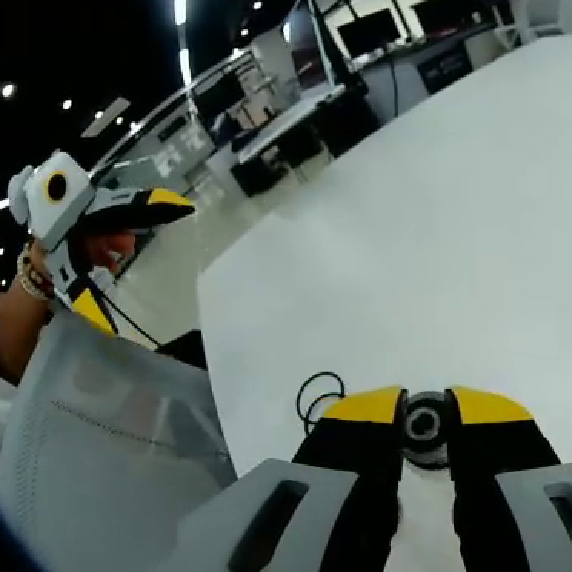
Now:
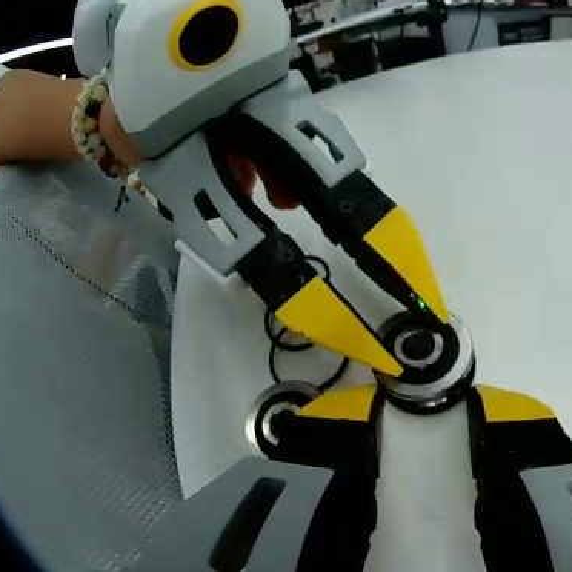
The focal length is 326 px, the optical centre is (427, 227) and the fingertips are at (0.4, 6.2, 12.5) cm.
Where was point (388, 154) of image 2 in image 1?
[360, 242]
